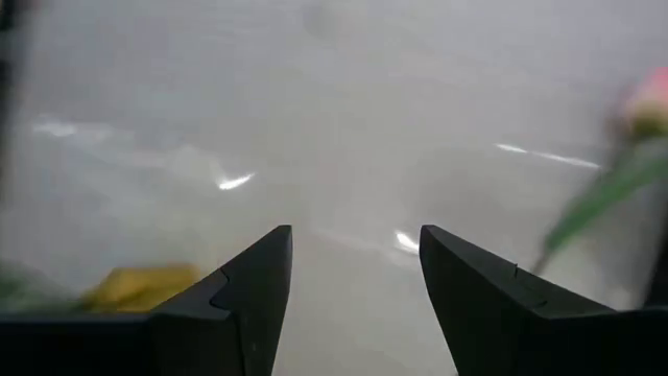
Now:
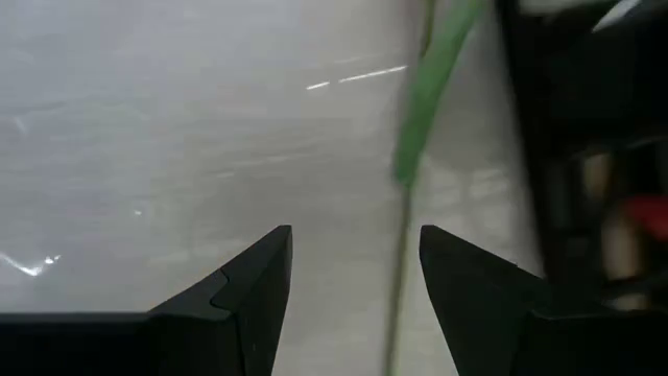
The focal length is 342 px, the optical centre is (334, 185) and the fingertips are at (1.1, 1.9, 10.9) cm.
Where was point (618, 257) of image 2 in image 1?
out of view
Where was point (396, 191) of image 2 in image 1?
[541, 252]
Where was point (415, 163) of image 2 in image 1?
[565, 241]
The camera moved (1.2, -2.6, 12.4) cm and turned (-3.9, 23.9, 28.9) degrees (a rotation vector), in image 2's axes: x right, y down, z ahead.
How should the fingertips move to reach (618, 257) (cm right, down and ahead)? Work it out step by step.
In image 1: out of view, so can't triangulate
Estimated depth ≈ 18.1 cm
Right of the camera ≈ 15.3 cm
Down from the camera ≈ 3.9 cm
Offset = (right, down, depth) − fingertips = (15.3, 3.9, 18.1) − (1.1, 1.9, 10.9) = (14.2, 2.0, 7.2) cm
If I closed now, would that point be between the fingertips? no
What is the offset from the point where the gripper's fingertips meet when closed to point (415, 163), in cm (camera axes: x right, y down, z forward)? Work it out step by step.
In image 1: (565, 241)
Lens distortion: small, but there's too little parallax to triangulate reliably
Estimated depth ≈ 18.1 cm
Right of the camera = (x − centre x) × depth ÷ focal length = (415 − 334) × 18.1 ÷ 342 = 4.3 cm
Down from the camera = (y − centre y) × depth ÷ focal length = (163 − 185) × 18.1 ÷ 342 = -1.2 cm
Offset = (right, down, depth) − fingertips = (4.3, -1.2, 18.1) − (1.1, 1.9, 10.9) = (3.2, -3.1, 7.2) cm
If I closed now, would that point be between the fingertips? no
